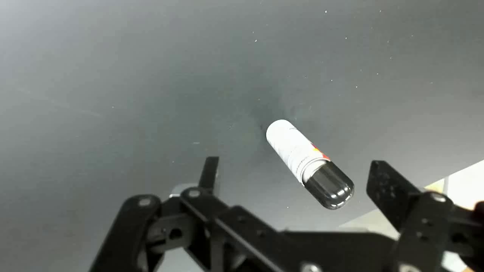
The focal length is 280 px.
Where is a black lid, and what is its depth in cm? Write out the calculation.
Position in the image: (330, 186)
Edge pixels: (315, 171), (346, 201)
Apparent size = √((346 − 315)² + (201 − 171)²) = 43 px
Physical size ≈ 5.4 cm
Distance = focal length × physical size ÷ apparent size = 280 × 5.4 ÷ 43 = 35.2 cm
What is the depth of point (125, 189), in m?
0.48
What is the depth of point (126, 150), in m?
0.45
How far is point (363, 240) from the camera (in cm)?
9.2
